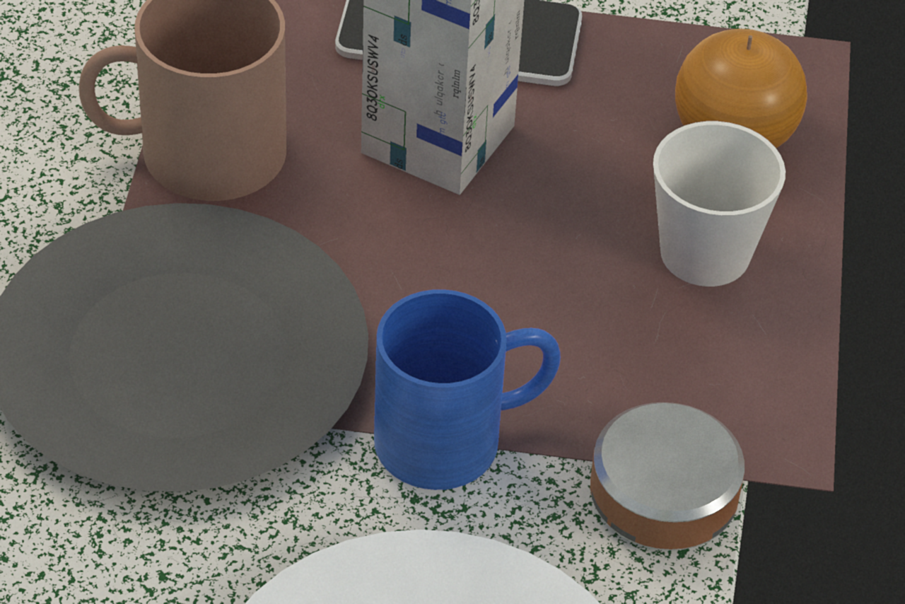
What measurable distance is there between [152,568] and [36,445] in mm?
102

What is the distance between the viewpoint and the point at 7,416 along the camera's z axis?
4.802 feet

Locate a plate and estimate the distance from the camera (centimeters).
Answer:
(179, 347), 151.8 centimeters

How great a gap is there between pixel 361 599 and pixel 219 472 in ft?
0.380

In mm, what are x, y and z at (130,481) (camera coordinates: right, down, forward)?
(-180, 101, 1436)

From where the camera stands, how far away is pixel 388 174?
64.04 inches

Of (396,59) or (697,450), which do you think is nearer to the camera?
(697,450)

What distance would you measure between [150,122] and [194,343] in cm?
15.1

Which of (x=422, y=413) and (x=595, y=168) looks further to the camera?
(x=595, y=168)

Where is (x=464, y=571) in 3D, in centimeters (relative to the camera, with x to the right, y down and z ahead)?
(0.7, 14.7, 140.6)

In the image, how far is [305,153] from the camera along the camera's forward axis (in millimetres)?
1636

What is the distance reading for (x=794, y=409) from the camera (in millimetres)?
1510

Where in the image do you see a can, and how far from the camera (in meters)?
(667, 476), 1.428 meters

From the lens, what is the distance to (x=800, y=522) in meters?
2.626

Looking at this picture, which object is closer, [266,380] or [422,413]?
[422,413]

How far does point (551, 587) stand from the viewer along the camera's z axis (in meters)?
1.397

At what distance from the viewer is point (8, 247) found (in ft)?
5.161

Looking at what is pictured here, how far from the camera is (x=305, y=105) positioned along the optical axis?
5.466 feet

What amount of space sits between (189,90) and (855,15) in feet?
5.764
